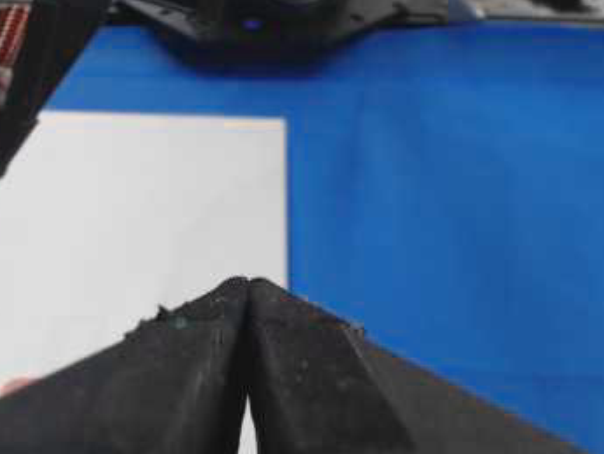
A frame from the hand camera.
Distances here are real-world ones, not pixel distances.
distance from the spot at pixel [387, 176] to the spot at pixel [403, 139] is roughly 38mm
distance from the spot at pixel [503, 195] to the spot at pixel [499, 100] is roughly 96mm
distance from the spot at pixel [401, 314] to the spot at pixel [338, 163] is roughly 117mm
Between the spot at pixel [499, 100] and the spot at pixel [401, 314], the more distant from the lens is the spot at pixel [499, 100].
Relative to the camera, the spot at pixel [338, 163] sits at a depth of 550mm.
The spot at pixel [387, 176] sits 543mm from the camera.
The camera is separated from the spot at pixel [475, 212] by 522mm.
